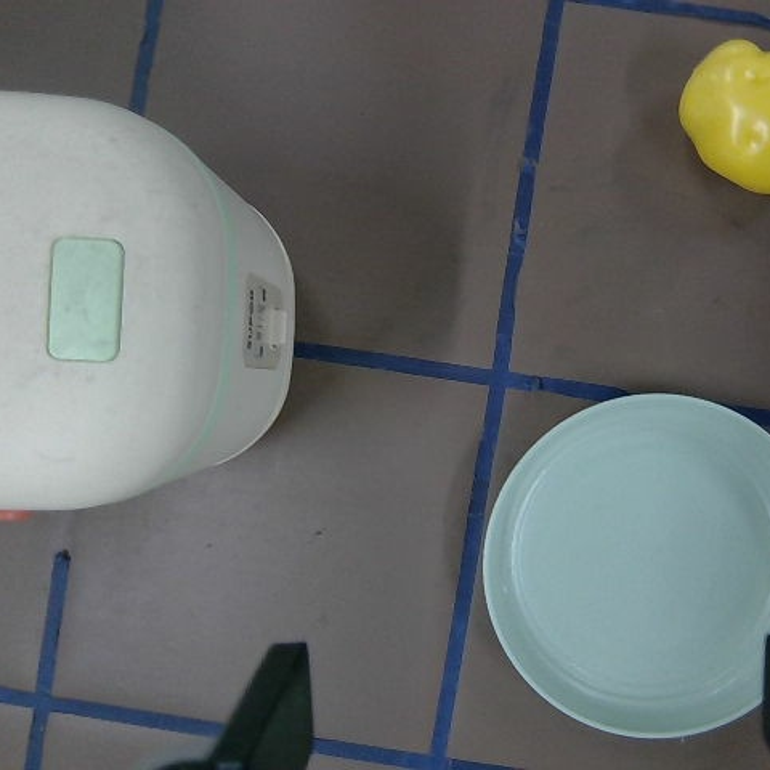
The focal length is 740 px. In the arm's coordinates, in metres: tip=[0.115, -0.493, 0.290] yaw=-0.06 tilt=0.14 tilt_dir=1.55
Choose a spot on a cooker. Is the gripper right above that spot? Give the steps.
Cooker: pixel (103, 307)
Spot straight below the gripper: (502, 507)
Offset right in the image ≈ -0.148 m
Offset up in the image ≈ 0.094 m
Image right, in the arm's axes = (cos(yaw), sin(yaw)) = (cos(-0.06), sin(-0.06)) = (0.998, -0.060)
Image up, in the arm's axes = (-sin(yaw), cos(yaw)) = (0.060, 0.998)
Move = offset right · image right + offset up · image up = -0.148 · (0.998, -0.060) + 0.094 · (0.060, 0.998) = (-0.142, 0.103) m
Goal = tip + move = (0.115, -0.493) + (-0.142, 0.103) = (-0.027, -0.390) m
Length of the move = √((-0.142)² + 0.103²) = 0.175 m
Lined up (within 0.02 m)? 0.175 ≥ 0.02, so no
